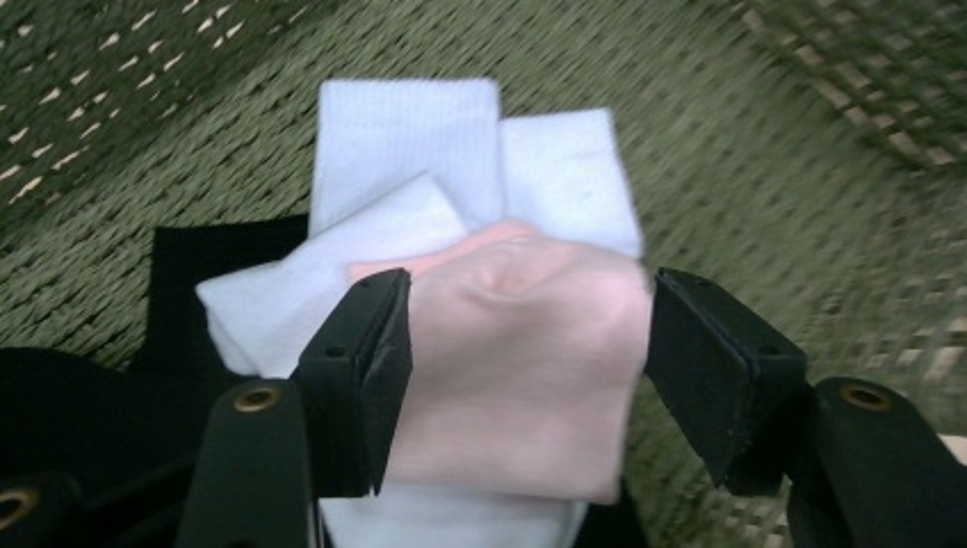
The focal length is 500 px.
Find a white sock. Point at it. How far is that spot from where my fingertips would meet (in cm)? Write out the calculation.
Where the fingertips would meet: pixel (526, 307), depth ≈ 11.4 cm
White sock: pixel (404, 129), depth ≈ 19.0 cm
Forward = object depth - fingertip depth = 19.0 - 11.4 = 7.6 cm
Right of the fingertips ≈ -4.0 cm
Down from the fingertips ≈ -6.3 cm
Straight-line distance = sqrt(forward^2 + right^2 + down^2) = sqrt(7.6^2 + (-4.0)^2 + (-6.3)^2) = 10.7 cm
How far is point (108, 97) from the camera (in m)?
0.170
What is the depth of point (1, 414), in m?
0.144
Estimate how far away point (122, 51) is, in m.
0.163
